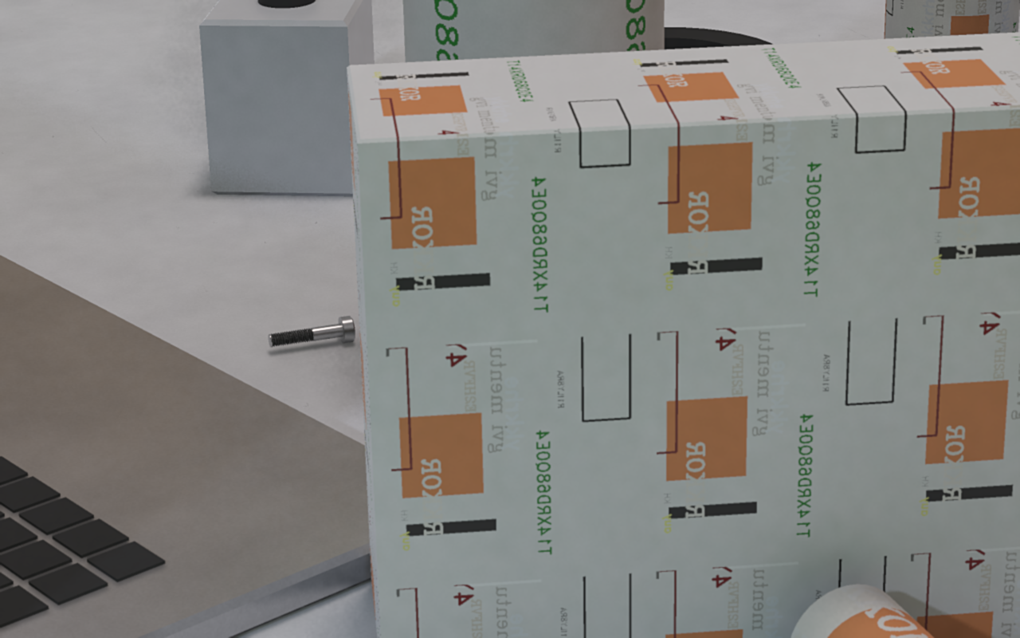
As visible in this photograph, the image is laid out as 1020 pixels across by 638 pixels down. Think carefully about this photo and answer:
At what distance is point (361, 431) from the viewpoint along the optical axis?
787 mm

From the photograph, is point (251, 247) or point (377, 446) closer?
point (377, 446)

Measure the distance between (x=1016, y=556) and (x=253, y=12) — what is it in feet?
1.504

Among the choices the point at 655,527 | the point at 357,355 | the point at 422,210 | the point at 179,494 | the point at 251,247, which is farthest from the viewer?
the point at 251,247

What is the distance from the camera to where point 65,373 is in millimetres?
805

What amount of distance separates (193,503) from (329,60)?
30.2 centimetres

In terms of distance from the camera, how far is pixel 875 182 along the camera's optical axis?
0.592 metres

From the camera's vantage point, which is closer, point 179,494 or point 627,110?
point 627,110

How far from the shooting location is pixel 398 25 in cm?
123.1

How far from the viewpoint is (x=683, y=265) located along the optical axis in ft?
1.952

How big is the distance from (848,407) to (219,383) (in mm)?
257

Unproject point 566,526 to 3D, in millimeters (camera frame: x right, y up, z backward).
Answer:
(15, -54, -620)

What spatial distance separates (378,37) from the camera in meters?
1.213

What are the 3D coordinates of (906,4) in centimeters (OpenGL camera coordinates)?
(17.7, 14.1, -107.3)

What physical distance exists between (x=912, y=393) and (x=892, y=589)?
2.25 inches

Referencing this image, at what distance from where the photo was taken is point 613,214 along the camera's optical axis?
58.8cm

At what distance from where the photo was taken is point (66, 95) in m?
1.133
